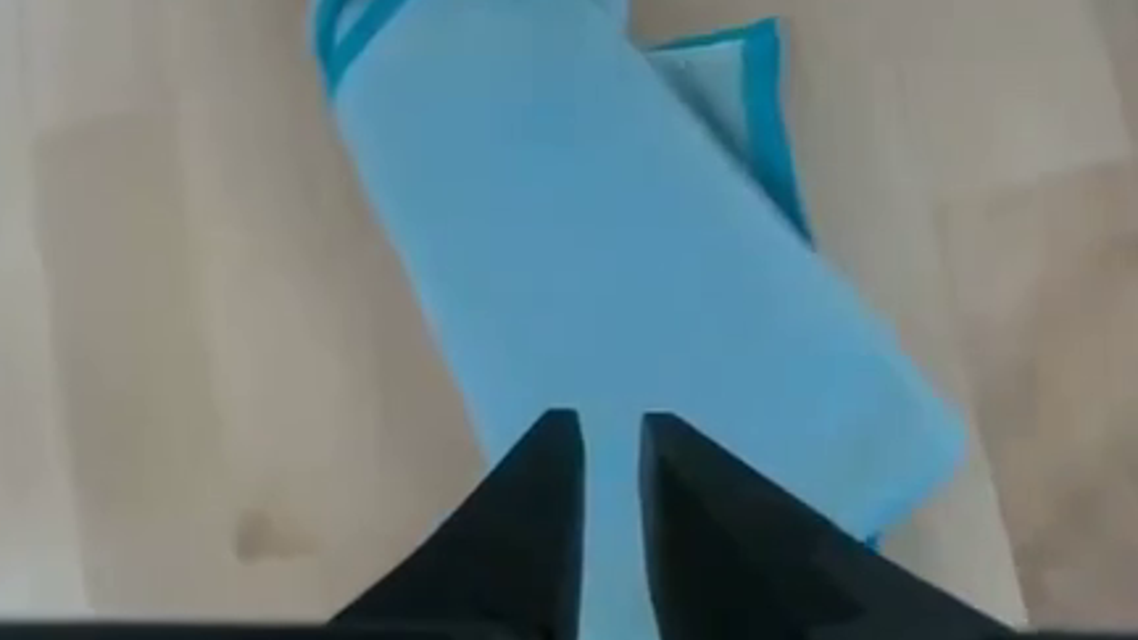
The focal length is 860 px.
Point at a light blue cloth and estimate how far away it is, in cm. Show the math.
Pixel: (575, 167)
Opposite edges: (437, 339), (794, 176)
Span in the image = sqrt((794 - 437)^2 + (339 - 176)^2) = 392 px
Real span: about 9.5 cm
Depth = focal length * real span / span in the image = 860 * 9.5 / 392 = 20.8 cm
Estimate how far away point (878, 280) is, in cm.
20.2
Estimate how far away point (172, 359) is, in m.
0.232
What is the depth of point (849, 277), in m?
0.204
